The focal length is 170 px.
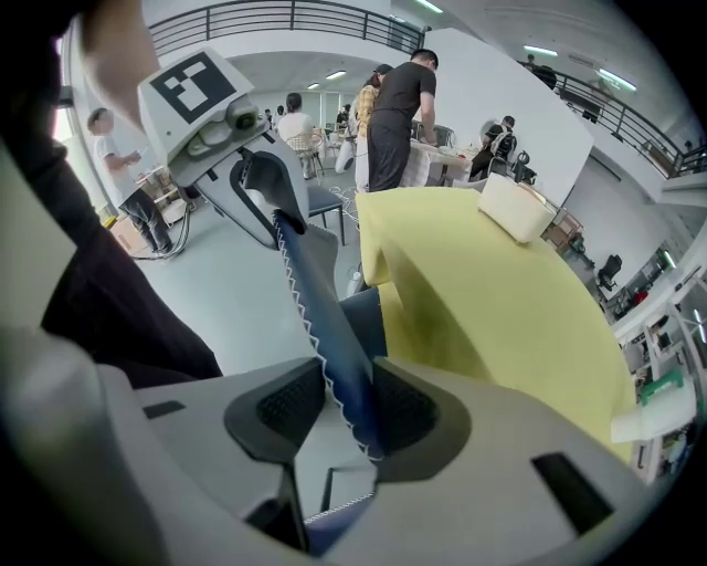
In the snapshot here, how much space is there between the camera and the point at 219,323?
959mm

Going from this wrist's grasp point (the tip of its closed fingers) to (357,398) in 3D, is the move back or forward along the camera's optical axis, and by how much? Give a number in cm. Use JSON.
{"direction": "back", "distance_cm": 2.2}

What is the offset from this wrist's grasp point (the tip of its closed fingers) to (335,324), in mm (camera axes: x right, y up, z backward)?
(-3, 19, -4)

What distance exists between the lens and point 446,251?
31.0cm

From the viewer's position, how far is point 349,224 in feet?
5.533

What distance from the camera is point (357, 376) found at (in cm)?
9.5

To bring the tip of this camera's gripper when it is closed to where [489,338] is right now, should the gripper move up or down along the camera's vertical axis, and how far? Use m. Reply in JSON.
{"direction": "down", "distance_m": 0.040}

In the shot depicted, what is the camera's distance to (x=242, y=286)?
1163 millimetres

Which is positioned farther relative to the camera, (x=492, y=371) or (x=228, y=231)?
(x=228, y=231)

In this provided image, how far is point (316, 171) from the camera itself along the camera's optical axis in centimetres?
262.7

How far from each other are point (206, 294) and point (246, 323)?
505mm

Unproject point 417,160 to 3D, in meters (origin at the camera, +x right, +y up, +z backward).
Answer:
(0.574, 0.980, -1.203)

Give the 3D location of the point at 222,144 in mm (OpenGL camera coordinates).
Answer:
(-116, 119, -105)

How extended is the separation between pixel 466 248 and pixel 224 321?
4.449 ft

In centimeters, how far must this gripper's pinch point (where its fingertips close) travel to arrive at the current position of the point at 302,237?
12.8

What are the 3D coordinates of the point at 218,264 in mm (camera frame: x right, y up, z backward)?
(-1206, 97, -1290)

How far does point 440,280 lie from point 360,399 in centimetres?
23.5

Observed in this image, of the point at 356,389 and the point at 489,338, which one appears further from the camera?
the point at 489,338

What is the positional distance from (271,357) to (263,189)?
0.976 meters

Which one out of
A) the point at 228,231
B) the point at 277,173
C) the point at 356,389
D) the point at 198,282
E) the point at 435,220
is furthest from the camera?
the point at 228,231

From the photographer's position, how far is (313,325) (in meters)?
0.108

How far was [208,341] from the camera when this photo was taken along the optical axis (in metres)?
0.869

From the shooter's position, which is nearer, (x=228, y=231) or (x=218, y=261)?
(x=218, y=261)

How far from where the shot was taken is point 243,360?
0.834 metres

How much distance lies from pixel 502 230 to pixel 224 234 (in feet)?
7.286

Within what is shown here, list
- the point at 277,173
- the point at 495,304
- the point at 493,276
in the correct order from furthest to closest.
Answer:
the point at 493,276, the point at 495,304, the point at 277,173

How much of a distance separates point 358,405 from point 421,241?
315 mm
